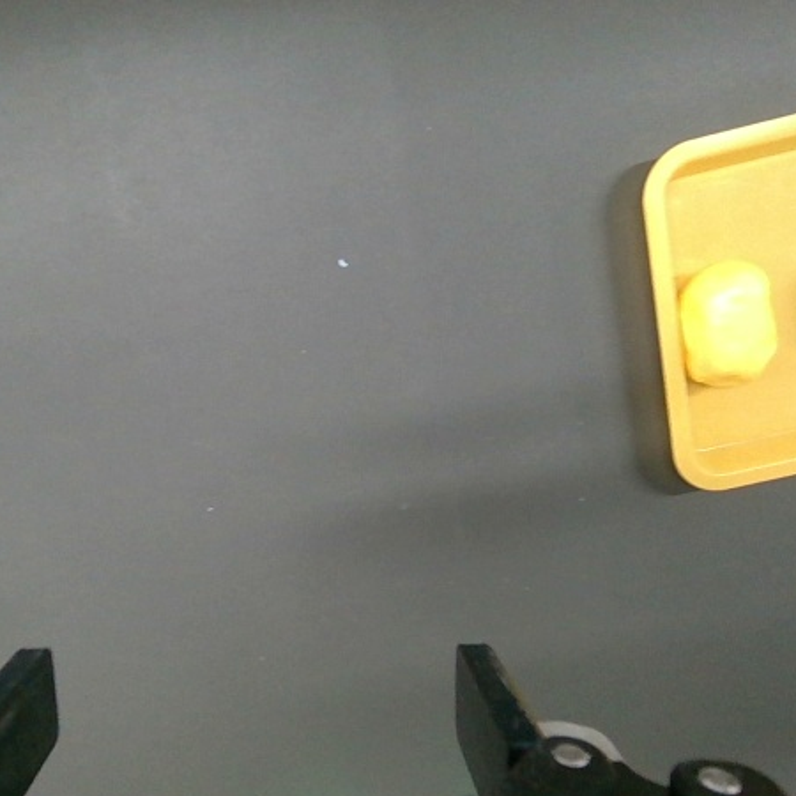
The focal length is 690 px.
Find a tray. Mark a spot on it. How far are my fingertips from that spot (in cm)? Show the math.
Where the fingertips would meet: at (257, 691), depth ≈ 16.4 cm
Tray: at (765, 193), depth ≈ 50.4 cm
Ahead = object depth - fingertip depth = 50.4 - 16.4 = 34.0 cm
Right of the fingertips ≈ 35.5 cm
Down from the fingertips ≈ -23.9 cm
Total distance = √(ahead² + right² + down²) = √(34.0² + 35.5² + (-23.9)²) = 54.7 cm
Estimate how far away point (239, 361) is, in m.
0.54
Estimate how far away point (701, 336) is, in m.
0.49
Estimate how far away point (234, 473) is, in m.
0.56
